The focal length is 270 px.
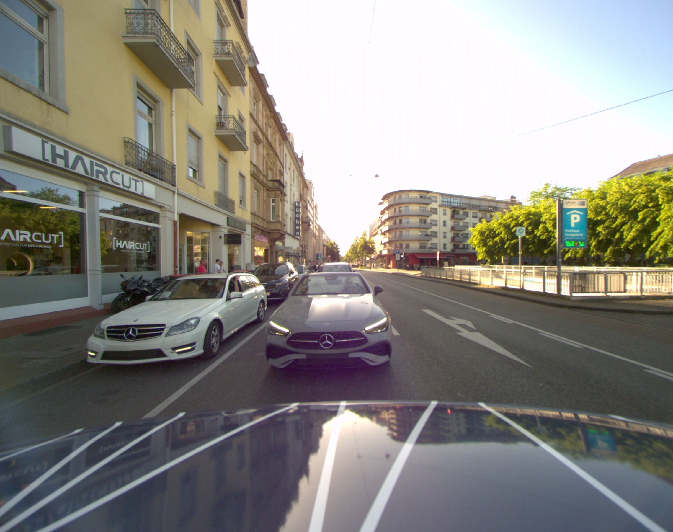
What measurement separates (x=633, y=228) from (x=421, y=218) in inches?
1782

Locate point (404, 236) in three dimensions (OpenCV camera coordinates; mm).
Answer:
(15352, -6756, 60403)

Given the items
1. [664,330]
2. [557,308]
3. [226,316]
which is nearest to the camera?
[226,316]

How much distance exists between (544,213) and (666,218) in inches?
438

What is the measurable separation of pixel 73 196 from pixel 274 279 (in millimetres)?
6181

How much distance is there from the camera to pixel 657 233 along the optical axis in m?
15.3

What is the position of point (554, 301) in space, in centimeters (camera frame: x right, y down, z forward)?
(868, 141, 1043)

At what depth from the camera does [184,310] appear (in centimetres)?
491

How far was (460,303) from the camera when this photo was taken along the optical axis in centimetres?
1067

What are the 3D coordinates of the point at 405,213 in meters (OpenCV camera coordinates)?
(15.53, -11.82, 60.27)

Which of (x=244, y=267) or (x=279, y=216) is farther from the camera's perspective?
(x=279, y=216)

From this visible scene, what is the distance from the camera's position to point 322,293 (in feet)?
22.0

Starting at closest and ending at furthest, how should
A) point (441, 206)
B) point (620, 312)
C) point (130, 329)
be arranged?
1. point (130, 329)
2. point (620, 312)
3. point (441, 206)

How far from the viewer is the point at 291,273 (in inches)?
472

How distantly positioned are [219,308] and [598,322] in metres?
9.99

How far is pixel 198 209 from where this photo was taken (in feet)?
41.9

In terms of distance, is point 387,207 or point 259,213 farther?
point 387,207

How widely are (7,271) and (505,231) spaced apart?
36.6m

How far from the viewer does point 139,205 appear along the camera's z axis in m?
9.38

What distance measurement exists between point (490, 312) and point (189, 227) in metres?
14.3

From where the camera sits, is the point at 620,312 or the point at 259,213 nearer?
the point at 620,312

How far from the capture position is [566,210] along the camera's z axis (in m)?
10.6

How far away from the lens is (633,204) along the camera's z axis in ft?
58.3
